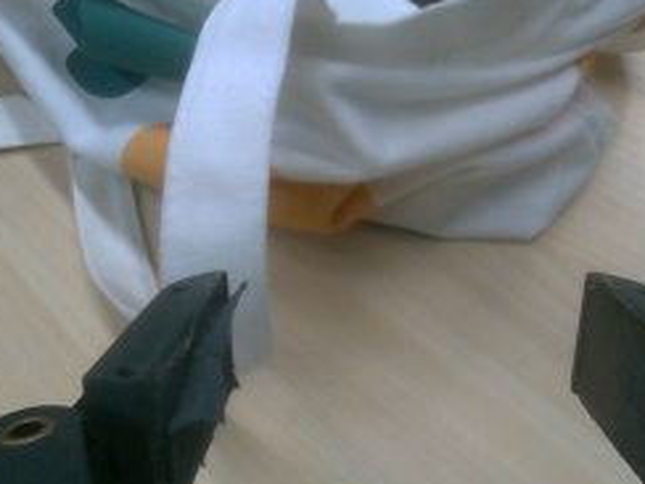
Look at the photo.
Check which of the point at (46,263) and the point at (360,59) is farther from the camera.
the point at (46,263)
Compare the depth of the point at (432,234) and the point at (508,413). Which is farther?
the point at (432,234)
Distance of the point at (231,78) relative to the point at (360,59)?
4.4 cm
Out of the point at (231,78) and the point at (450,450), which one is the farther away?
the point at (450,450)
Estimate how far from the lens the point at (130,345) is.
7.4 cm
